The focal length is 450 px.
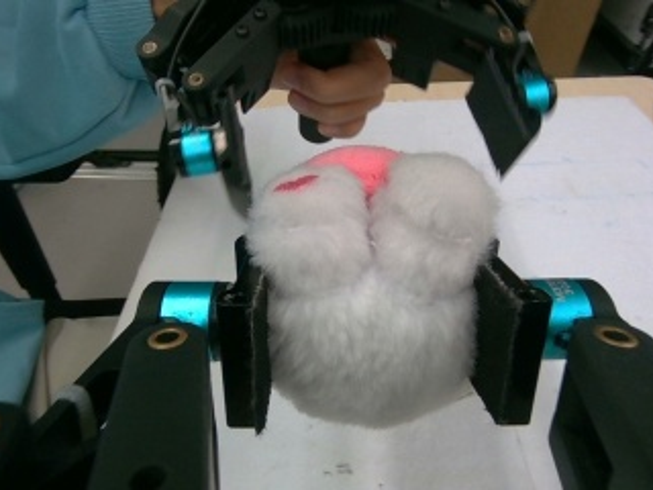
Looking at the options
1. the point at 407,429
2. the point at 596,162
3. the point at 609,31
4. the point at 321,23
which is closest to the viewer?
the point at 321,23

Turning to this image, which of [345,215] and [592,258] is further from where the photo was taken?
[592,258]

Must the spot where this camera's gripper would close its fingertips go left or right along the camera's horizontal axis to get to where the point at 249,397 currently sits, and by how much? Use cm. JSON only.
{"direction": "left", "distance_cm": 2.0}

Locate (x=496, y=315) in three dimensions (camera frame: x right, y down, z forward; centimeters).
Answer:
(3.2, 1.3, 8.4)

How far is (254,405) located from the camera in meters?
0.080

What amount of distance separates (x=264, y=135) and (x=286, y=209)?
0.421 metres

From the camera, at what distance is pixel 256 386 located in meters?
0.079

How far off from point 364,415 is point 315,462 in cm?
17.9

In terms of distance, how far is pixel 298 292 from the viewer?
3.41 inches

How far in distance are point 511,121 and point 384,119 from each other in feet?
1.183

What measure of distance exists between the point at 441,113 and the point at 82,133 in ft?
1.220

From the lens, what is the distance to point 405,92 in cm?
56.0

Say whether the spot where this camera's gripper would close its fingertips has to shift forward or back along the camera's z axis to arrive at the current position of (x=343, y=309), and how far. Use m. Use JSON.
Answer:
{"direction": "back", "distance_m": 0.027}

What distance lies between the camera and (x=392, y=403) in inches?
3.48

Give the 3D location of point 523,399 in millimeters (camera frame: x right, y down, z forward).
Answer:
(36, 28, 82)

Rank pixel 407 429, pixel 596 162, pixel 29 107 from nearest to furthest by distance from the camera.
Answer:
pixel 407 429, pixel 29 107, pixel 596 162

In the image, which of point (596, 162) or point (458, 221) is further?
point (596, 162)

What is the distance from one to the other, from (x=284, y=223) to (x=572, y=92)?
1.992 feet

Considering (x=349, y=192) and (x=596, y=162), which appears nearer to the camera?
(x=349, y=192)

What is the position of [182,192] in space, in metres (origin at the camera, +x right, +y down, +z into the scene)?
(-0.139, -0.050, 0.424)

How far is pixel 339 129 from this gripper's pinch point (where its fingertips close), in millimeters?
147

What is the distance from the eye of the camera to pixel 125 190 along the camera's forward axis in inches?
53.44

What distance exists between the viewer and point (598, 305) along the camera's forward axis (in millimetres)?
82

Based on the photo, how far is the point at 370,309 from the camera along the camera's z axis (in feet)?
0.278

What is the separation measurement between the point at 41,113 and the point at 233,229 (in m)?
0.164

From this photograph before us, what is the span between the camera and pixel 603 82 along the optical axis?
591mm

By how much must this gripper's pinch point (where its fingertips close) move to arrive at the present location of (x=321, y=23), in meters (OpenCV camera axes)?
(-0.008, -0.093, 0.061)
